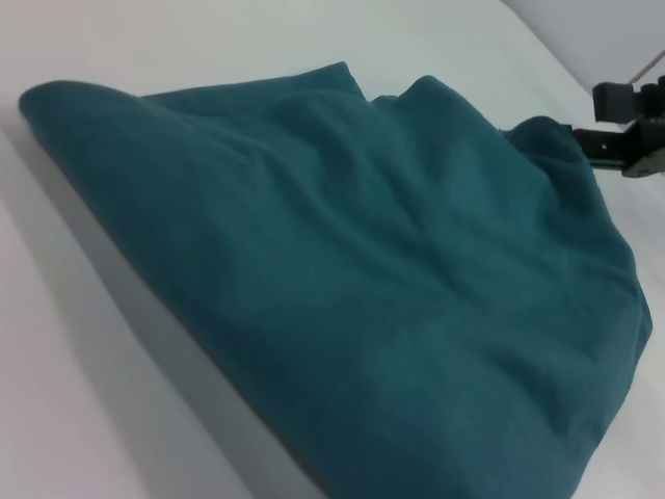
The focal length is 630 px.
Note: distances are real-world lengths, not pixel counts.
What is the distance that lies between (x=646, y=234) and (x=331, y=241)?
1.449 ft

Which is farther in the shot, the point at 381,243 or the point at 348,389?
the point at 381,243

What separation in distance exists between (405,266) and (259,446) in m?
0.10

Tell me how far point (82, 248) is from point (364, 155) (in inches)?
5.18

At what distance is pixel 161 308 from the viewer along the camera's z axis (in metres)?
0.22

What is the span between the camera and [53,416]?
0.590 feet

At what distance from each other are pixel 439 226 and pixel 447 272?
0.03 m

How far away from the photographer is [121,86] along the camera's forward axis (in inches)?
11.18

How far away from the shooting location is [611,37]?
748mm

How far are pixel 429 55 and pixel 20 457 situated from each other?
46.1cm

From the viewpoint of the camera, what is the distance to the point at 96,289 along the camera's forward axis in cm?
21.3

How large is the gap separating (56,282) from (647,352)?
0.38m

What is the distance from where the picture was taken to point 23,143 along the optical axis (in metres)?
0.23

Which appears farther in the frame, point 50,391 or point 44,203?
point 44,203

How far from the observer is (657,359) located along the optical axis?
0.43 metres

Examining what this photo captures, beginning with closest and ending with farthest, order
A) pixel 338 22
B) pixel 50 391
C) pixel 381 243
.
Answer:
pixel 50 391
pixel 381 243
pixel 338 22

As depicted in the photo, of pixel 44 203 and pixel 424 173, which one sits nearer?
pixel 44 203

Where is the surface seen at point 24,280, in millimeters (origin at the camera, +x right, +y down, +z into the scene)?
(-94, 8, 200)

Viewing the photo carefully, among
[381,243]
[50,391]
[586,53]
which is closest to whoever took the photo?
[50,391]

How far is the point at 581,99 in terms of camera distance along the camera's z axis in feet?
2.41

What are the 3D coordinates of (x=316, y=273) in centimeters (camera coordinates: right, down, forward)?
(-0.3, 0.7, 22.8)

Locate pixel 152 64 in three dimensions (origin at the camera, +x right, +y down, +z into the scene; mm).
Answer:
(-84, -91, 307)

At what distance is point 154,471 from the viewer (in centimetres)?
18.7
